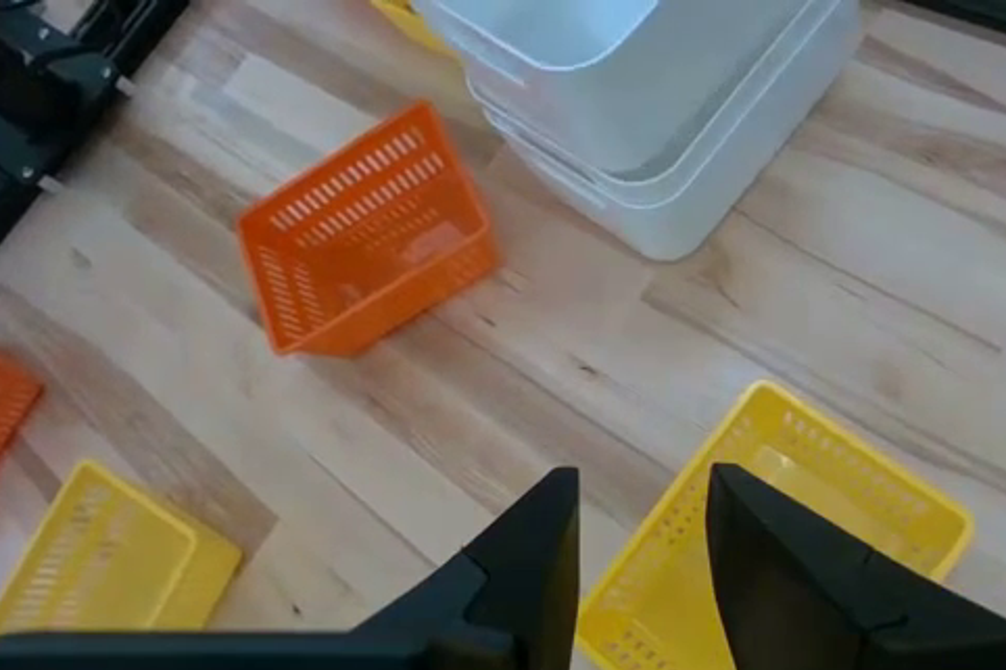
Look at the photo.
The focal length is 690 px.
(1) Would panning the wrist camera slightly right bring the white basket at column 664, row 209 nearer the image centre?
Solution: yes
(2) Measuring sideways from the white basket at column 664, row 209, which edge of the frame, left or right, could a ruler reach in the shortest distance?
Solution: right
